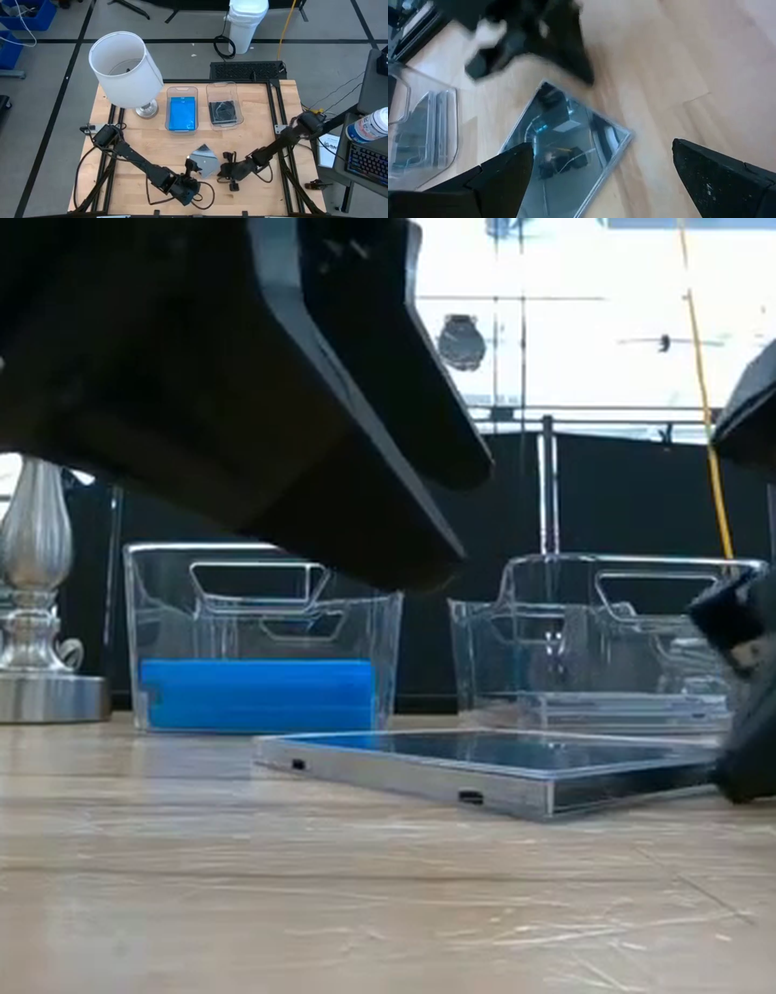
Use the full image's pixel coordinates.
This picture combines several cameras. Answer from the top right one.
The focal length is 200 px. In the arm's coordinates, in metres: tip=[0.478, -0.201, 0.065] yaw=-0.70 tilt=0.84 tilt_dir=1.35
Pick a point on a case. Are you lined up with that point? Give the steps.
Case: at (564, 150)
Where the gripper would land, going straight down: (632, 159)
Offset right in the picture ≈ -0.068 m
Offset up in the picture ≈ 0.013 m
Picture right, in the arm's axes = (cos(yaw), sin(yaw)) = (cos(-0.70), sin(-0.70)) = (0.765, -0.644)
Picture up, in the arm's axes = (-sin(yaw), cos(yaw)) = (0.644, 0.765)
Move = offset right × picture right + offset up × picture up = -0.068 × (0.765, -0.644) + 0.013 × (0.644, 0.765) = (-0.044, 0.054) m
Goal = tip + move = (0.478, -0.201) + (-0.044, 0.054) = (0.434, -0.147) m
Distance to move = √((-0.044)² + 0.054²) = 0.070 m
Lined up (within 0.02 m)? 0.070 ≥ 0.02, so no
